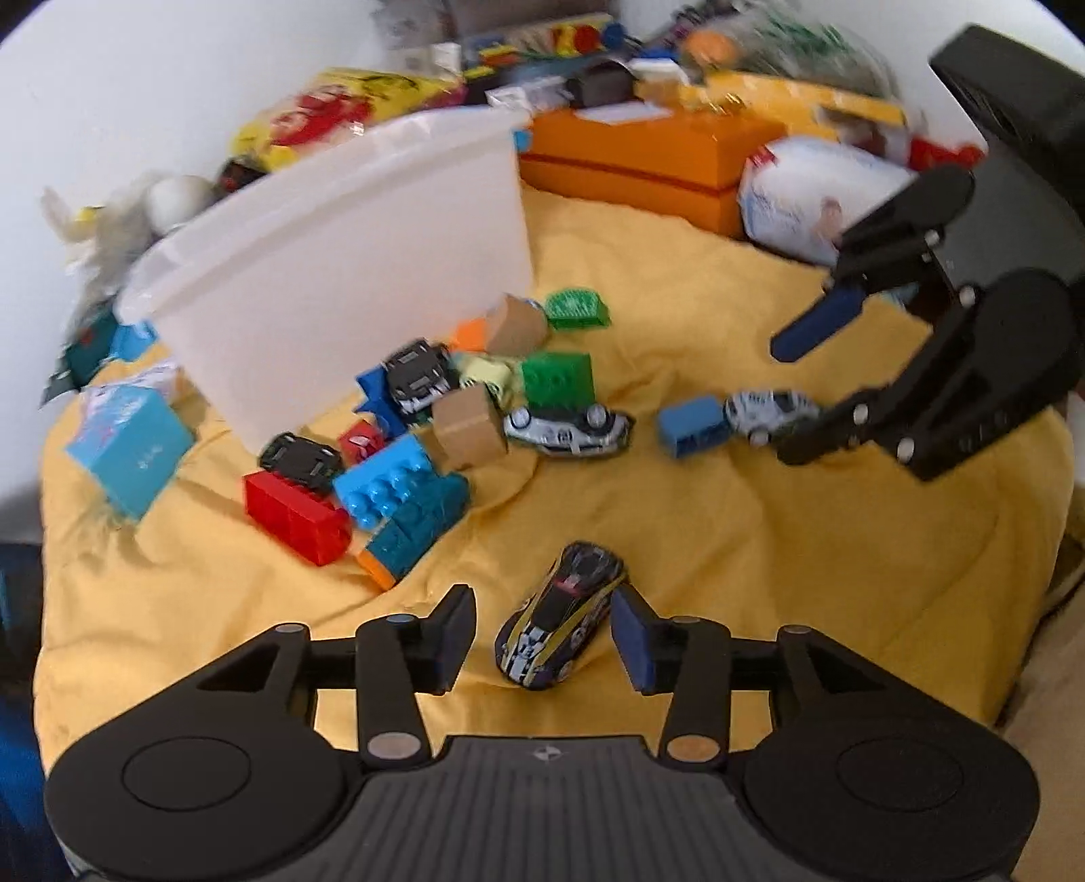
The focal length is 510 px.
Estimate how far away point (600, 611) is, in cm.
18.6
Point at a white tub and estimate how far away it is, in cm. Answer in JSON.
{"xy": [352, 258], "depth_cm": 25.6}
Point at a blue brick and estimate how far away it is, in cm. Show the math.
Position in the image: (691, 428)
Edges: (658, 437), (726, 416)
Span in pixels = sqrt((726 - 658)^2 + (437 - 416)^2) = 71 px
Physical span ≈ 3.4 cm
Distance = focal length * physical span / span in pixels = 510 * 3.4 / 71 = 24.4 cm
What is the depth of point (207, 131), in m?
0.477
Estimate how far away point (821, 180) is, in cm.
29.5
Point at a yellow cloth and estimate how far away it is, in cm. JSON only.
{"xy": [711, 537], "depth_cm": 20.4}
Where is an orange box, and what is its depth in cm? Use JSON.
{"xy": [643, 160], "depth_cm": 38.4}
